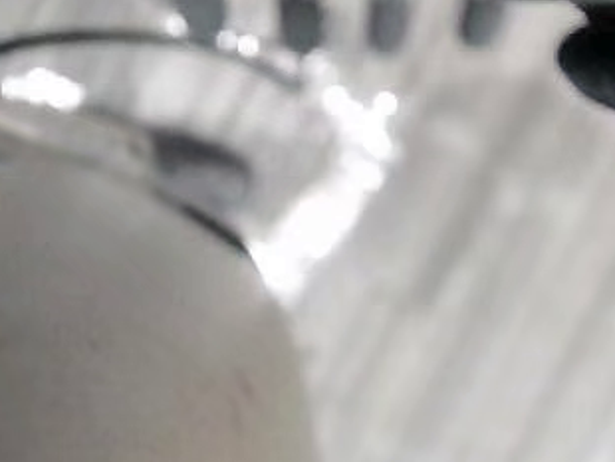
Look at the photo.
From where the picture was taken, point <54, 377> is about 0.101 m away.
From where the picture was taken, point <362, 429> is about 0.650 m away.
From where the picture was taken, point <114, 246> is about 0.140 m away.
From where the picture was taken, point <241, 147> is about 0.577 m away.
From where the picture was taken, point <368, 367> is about 0.637 m away.
